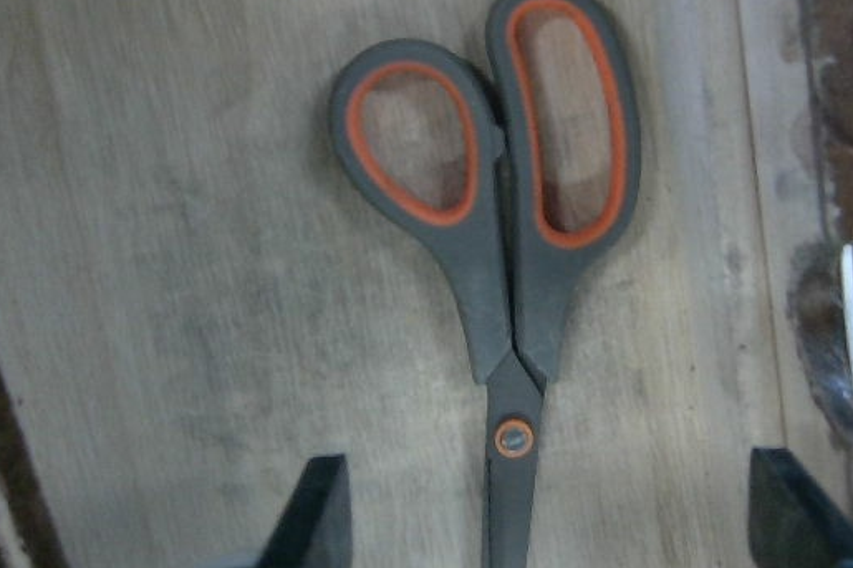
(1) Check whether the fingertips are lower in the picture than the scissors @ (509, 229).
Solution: Yes.
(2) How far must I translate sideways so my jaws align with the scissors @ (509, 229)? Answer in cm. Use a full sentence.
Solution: The TCP must translate sideways to align with the scissors @ (509, 229), by 0.6 centimeters to the left.
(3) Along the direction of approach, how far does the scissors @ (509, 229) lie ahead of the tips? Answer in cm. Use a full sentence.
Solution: Along the gripper's pointing direction, the scissors @ (509, 229) lie ahead of the fingertips by 6.3 centimeters.
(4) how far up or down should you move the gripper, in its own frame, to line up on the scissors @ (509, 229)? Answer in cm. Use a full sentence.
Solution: On the wrist cam picture, the scissors @ (509, 229) are away from where the fingers aim, vertically, by 4.4 centimeters up.
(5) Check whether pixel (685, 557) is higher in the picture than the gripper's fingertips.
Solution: No.
